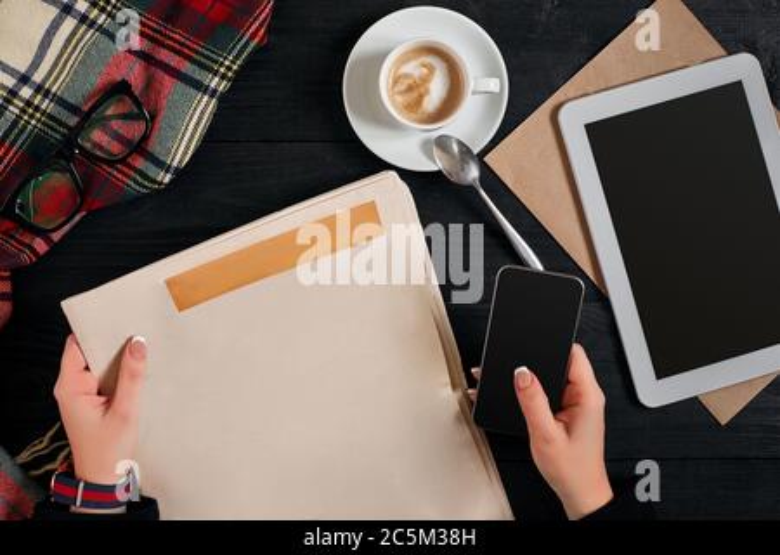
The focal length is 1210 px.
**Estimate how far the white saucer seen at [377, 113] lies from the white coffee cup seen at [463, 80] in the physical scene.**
8.0cm

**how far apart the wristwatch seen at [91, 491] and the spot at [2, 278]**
20.1cm

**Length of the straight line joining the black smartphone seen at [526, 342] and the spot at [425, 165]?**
17.6cm

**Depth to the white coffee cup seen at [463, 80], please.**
103.3cm

